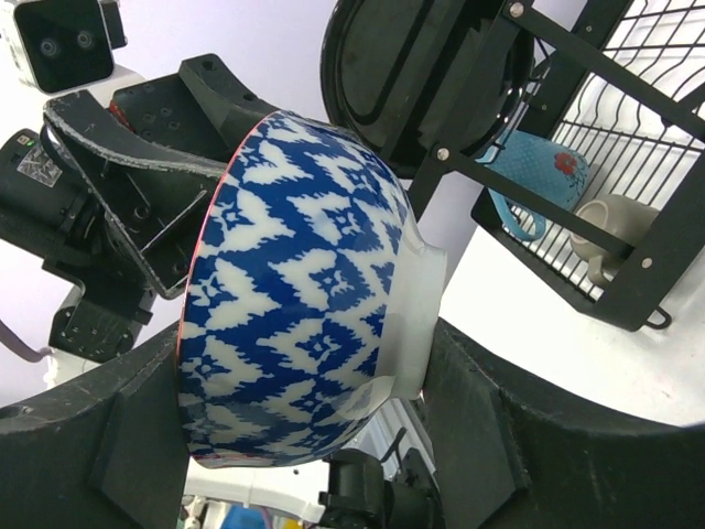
### 8 inches: is the glossy black round plate at (410,77) farther than that from the camera? Answer yes or no.
Yes

### the light-blue mug at (542,171) further from lens than the spot at pixel (510,77)
Answer yes or no.
Yes

### Find the distance between the spot at pixel (199,449) and the camera. In inches, please.
Approx. 4.7 inches

### closer to camera: the spot at pixel (676,304) or the spot at pixel (314,218)?
The spot at pixel (314,218)

### Measure how far the spot at pixel (314,218) and the glossy black round plate at (410,77) are from each other. In inches, please.
Approx. 9.6 inches

### Camera distance of the spot at pixel (320,417), in inches?
Approx. 4.7 inches

